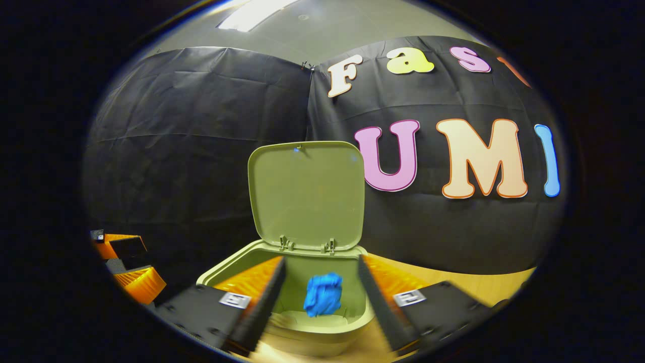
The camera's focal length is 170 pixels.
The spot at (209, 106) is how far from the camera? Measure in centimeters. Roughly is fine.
Somewhere near 64 centimeters.

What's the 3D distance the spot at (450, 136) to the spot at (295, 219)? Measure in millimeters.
I get 594 millimeters.

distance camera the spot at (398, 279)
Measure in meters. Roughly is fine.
Around 0.10 meters.

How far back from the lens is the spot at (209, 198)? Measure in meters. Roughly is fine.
0.80 meters, roughly.

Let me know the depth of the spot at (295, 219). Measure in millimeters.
It's 269 millimeters away.

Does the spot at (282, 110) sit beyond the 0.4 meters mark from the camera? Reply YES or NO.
YES

